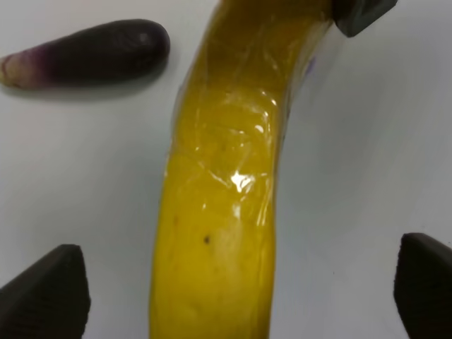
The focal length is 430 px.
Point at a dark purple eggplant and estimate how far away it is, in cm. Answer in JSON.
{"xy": [92, 53], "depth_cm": 30.9}
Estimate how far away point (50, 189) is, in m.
0.362
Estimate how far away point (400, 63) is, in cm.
31.4
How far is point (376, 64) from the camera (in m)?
0.317
